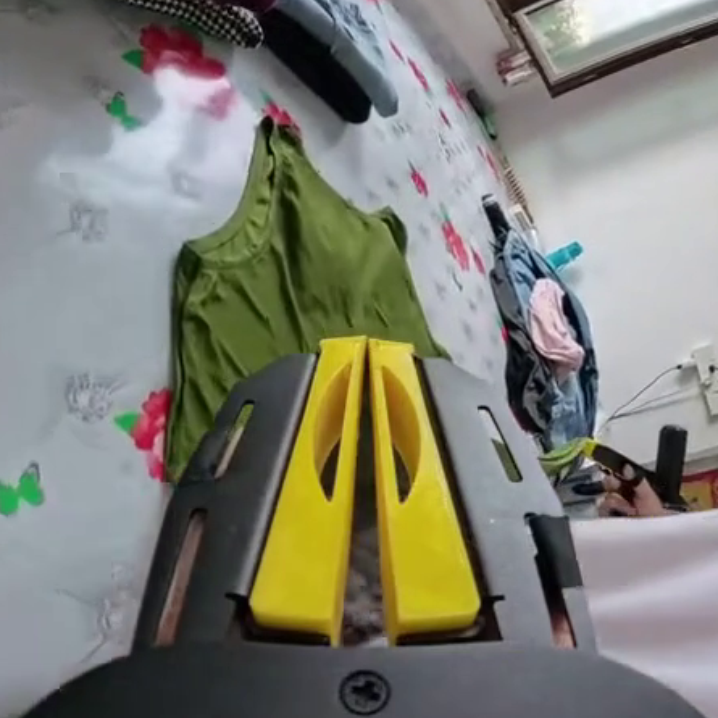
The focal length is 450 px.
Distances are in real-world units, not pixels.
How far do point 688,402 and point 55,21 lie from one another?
230.6cm

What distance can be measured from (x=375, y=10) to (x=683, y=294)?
174.7cm

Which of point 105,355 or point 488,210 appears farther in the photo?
point 488,210

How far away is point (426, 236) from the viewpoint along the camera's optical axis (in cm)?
90.3

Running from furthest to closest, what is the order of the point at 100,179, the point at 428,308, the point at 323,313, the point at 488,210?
the point at 488,210 → the point at 428,308 → the point at 323,313 → the point at 100,179

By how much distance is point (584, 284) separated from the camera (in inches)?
80.16

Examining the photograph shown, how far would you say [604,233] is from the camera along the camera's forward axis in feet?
6.530

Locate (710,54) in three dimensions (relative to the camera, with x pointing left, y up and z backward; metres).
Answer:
(-1.830, 1.571, -1.589)

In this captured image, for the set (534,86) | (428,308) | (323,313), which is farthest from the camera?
(534,86)

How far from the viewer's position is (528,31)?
1849mm

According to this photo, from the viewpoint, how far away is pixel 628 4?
1.623 metres

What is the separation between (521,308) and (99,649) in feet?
4.167

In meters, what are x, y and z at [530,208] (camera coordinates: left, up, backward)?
(-0.909, 0.795, -2.230)

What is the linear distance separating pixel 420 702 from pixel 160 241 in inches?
15.44

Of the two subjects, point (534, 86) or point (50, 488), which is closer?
point (50, 488)

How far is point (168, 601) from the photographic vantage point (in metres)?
0.063

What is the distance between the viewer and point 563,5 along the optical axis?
1.774 metres

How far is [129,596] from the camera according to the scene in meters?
0.255

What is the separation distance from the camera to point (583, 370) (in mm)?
1343

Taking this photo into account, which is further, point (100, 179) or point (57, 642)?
point (100, 179)

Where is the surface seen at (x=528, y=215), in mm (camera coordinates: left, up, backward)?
(-871, 736, -2167)

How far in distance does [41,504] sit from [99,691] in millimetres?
246

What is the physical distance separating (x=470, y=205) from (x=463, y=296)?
491 millimetres
